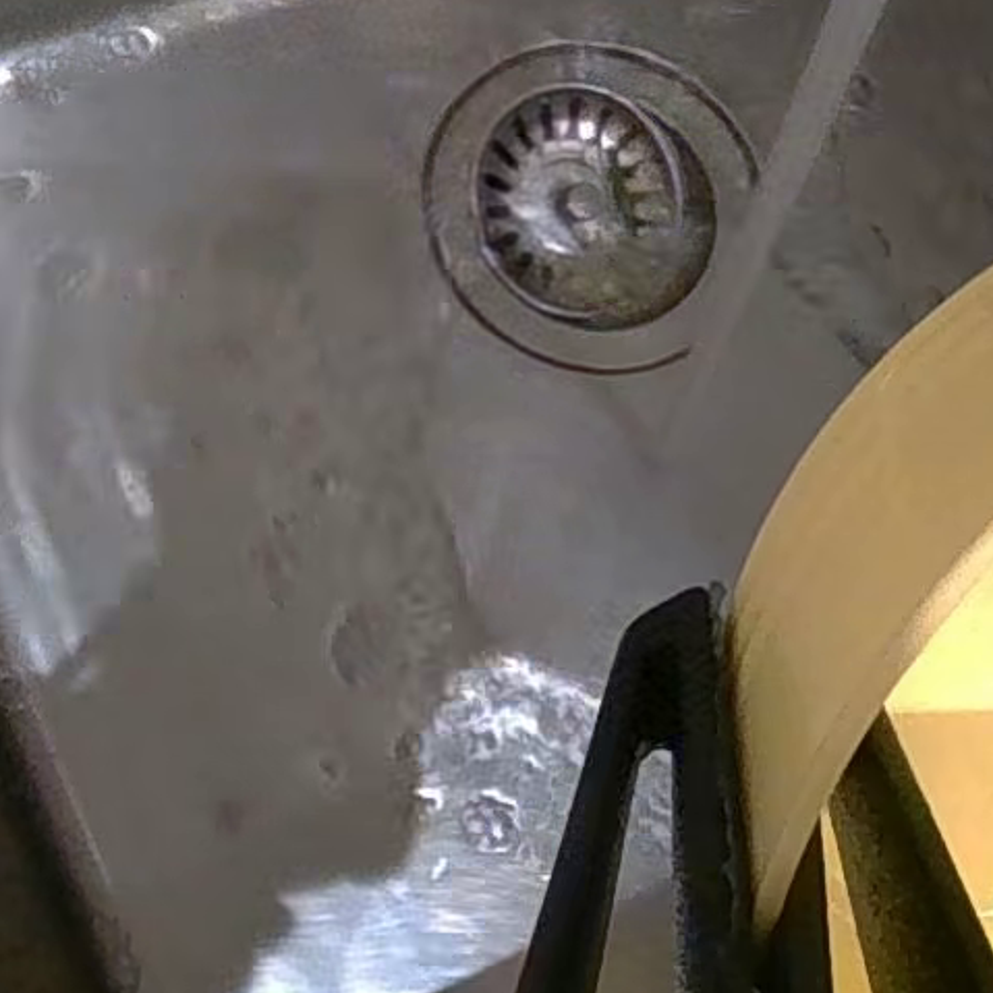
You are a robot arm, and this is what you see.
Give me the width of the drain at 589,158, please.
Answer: 0.100 metres
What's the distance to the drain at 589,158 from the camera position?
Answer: 0.461 metres
